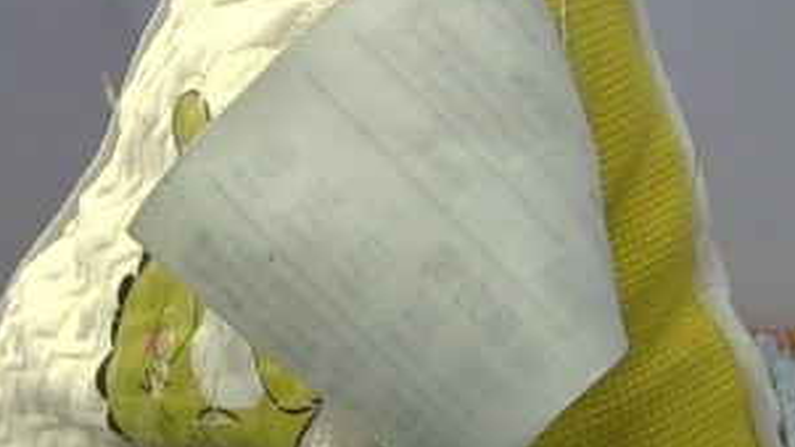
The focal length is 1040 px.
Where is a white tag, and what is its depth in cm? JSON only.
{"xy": [386, 212], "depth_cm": 11.7}
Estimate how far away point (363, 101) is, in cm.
11.8
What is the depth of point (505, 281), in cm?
11.7
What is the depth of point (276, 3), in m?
0.153
